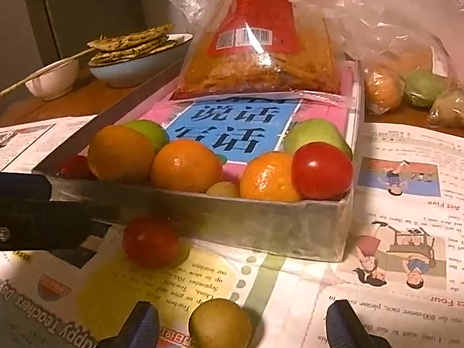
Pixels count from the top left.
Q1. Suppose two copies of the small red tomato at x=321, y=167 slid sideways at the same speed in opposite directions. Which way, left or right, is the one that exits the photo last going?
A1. Left

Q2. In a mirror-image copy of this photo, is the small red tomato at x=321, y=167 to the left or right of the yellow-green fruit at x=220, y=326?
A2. Left

